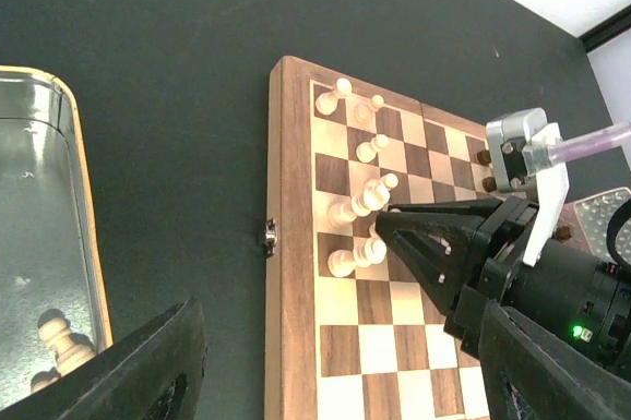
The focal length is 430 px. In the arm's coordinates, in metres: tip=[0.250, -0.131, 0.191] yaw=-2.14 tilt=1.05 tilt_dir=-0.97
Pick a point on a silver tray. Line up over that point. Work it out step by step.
Silver tray: pixel (46, 265)
Going straight down, the gripper lands at: (156, 369)
Gap right in the picture ≈ -0.064 m
Gap up in the picture ≈ 0.047 m
Picture right, in the arm's axes = (cos(yaw), sin(yaw)) = (cos(-2.14), sin(-2.14)) = (-0.539, -0.842)
Picture up, in the arm's axes = (-sin(yaw), cos(yaw)) = (0.842, -0.539)
Move = gap right * picture right + gap up * picture up = -0.064 * (-0.539, -0.842) + 0.047 * (0.842, -0.539) = (0.074, 0.029) m
Target = tip + move = (0.250, -0.131) + (0.074, 0.029) = (0.324, -0.102) m
Distance to move = sqrt(0.074^2 + 0.029^2) = 0.079 m
Lined up to begin with (within 0.02 m)? 0.079 >= 0.02, so no
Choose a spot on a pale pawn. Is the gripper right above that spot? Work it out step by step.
Pale pawn: pixel (326, 102)
Going straight down, the gripper lands at: (156, 369)
Gap right in the picture ≈ 0.079 m
Gap up in the picture ≈ 0.190 m
Picture right, in the arm's axes = (cos(yaw), sin(yaw)) = (cos(-2.14), sin(-2.14)) = (-0.539, -0.842)
Picture up, in the arm's axes = (-sin(yaw), cos(yaw)) = (0.842, -0.539)
Move = gap right * picture right + gap up * picture up = 0.079 * (-0.539, -0.842) + 0.190 * (0.842, -0.539) = (0.117, -0.169) m
Target = tip + move = (0.250, -0.131) + (0.117, -0.169) = (0.367, -0.300) m
Distance to move = sqrt(0.117^2 + (-0.169)^2) = 0.206 m
Lined up (within 0.02 m)? 0.206 >= 0.02, so no
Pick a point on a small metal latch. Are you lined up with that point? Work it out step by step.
Small metal latch: pixel (269, 240)
Going straight down, the gripper lands at: (156, 369)
Gap right in the picture ≈ 0.053 m
Gap up in the picture ≈ 0.081 m
Picture right, in the arm's axes = (cos(yaw), sin(yaw)) = (cos(-2.14), sin(-2.14)) = (-0.539, -0.842)
Picture up, in the arm's axes = (-sin(yaw), cos(yaw)) = (0.842, -0.539)
Move = gap right * picture right + gap up * picture up = 0.053 * (-0.539, -0.842) + 0.081 * (0.842, -0.539) = (0.040, -0.088) m
Target = tip + move = (0.250, -0.131) + (0.040, -0.088) = (0.290, -0.219) m
Distance to move = sqrt(0.040^2 + (-0.088)^2) = 0.097 m
Lined up (within 0.02 m)? 0.097 >= 0.02, so no
